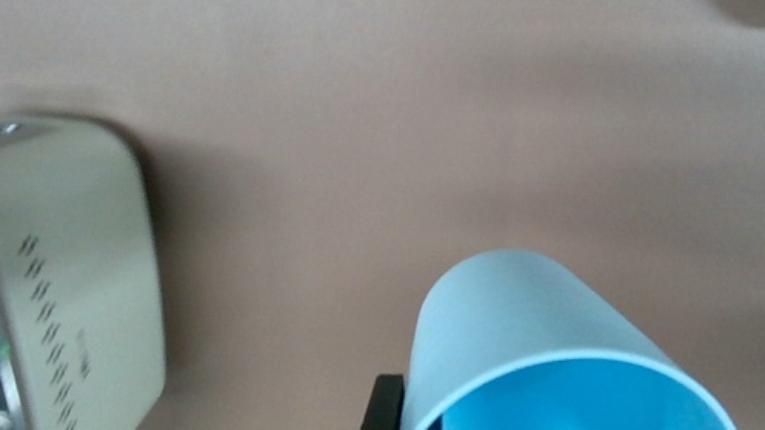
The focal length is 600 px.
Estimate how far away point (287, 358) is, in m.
0.504
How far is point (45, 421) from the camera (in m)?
0.332
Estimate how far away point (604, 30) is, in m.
0.423
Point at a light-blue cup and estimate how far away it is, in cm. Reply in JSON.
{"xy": [565, 379], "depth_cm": 20.1}
